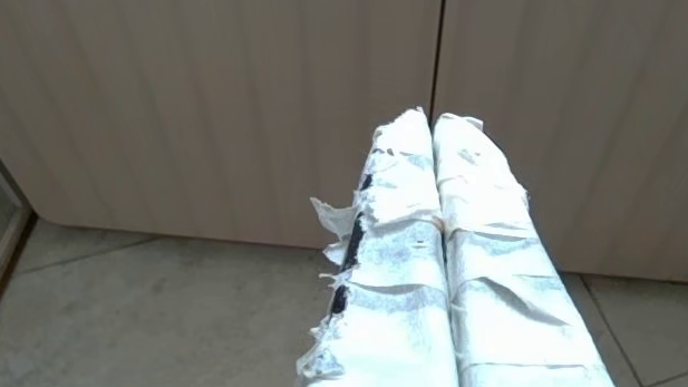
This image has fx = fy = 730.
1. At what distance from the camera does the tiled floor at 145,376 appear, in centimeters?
79.3 centimeters
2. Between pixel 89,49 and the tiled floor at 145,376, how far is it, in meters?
0.373 meters
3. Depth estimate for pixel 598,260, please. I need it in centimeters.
77.4 centimeters
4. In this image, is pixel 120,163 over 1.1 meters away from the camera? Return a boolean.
false
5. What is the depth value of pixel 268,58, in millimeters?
576 millimeters
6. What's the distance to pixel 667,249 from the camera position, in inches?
29.1 inches
